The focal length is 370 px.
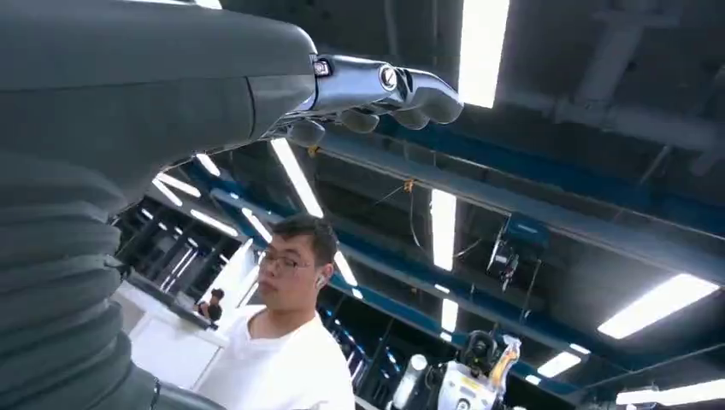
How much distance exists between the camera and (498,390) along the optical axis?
1888 mm
